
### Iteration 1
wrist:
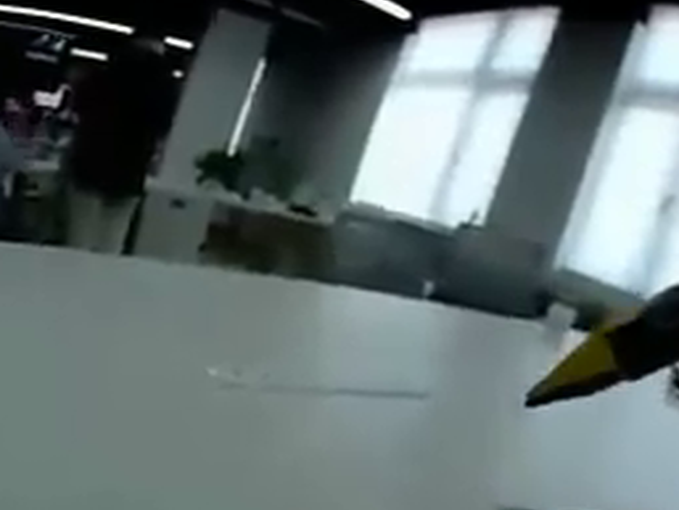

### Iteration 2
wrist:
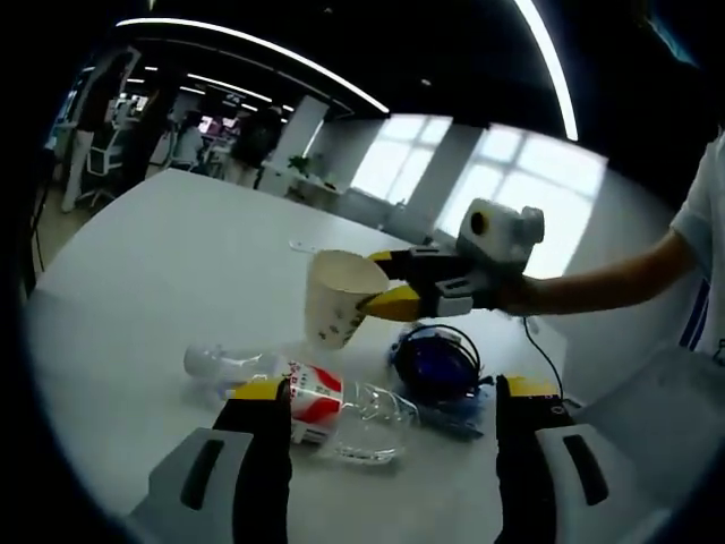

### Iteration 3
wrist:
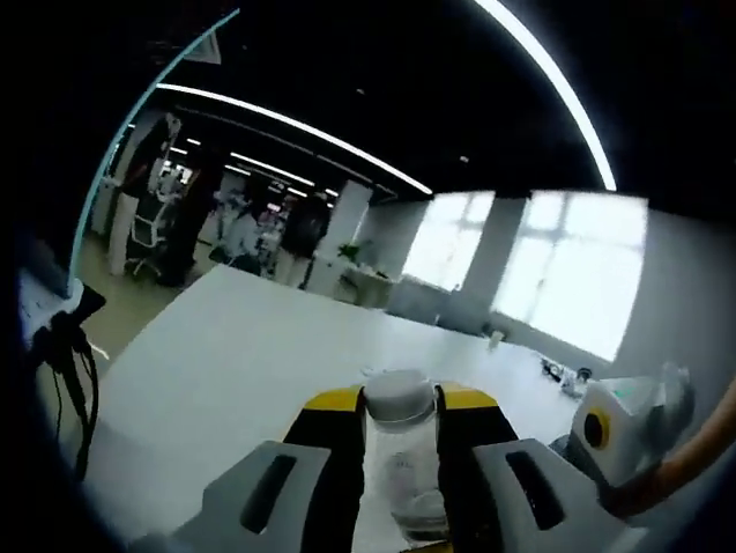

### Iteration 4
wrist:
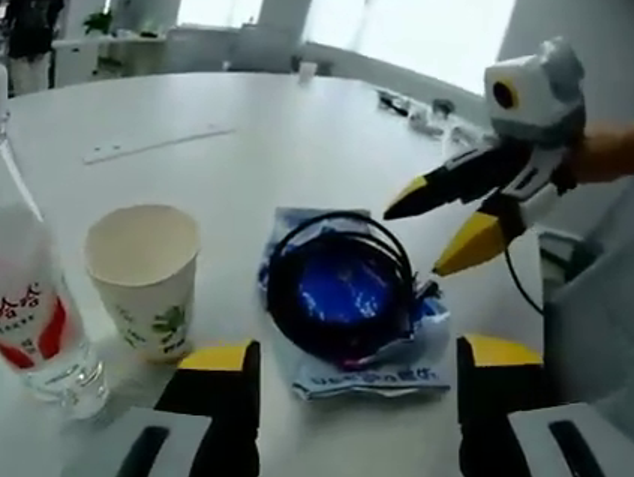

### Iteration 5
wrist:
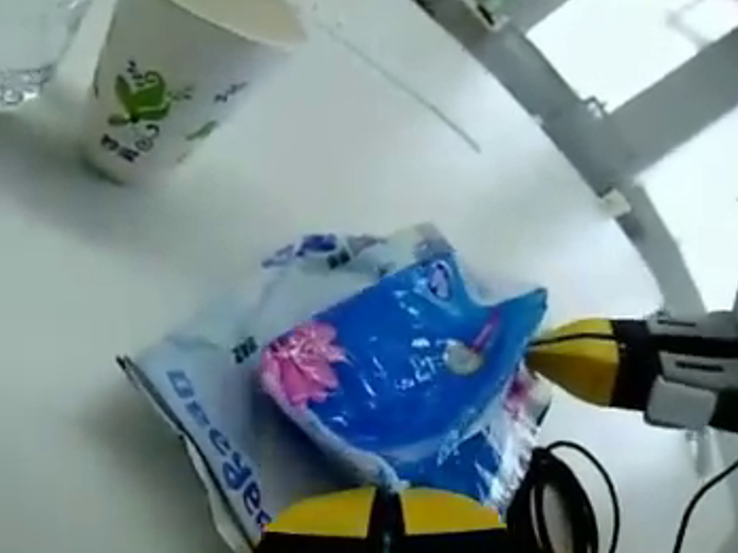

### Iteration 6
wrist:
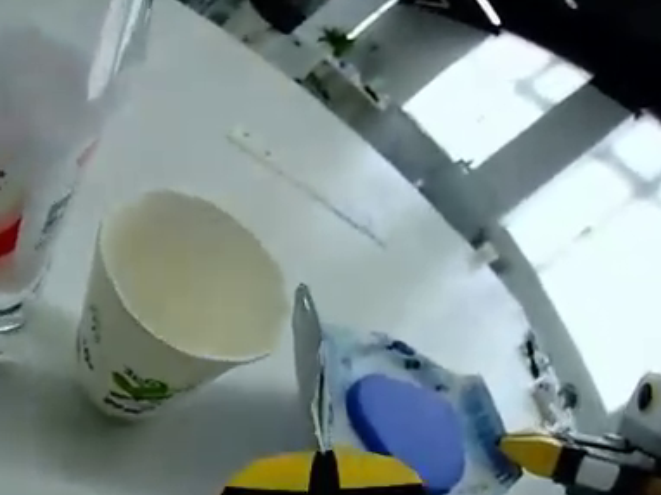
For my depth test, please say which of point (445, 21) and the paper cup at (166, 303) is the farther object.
Point (445, 21)
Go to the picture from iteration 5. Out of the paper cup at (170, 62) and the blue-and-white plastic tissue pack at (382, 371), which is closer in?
The paper cup
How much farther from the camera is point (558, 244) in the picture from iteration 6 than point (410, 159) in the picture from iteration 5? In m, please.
1.94 metres
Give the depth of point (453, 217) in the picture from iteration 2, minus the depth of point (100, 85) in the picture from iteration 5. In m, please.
2.78 metres
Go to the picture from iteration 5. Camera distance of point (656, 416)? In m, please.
0.17 metres
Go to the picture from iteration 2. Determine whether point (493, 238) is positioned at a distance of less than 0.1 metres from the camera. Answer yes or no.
No
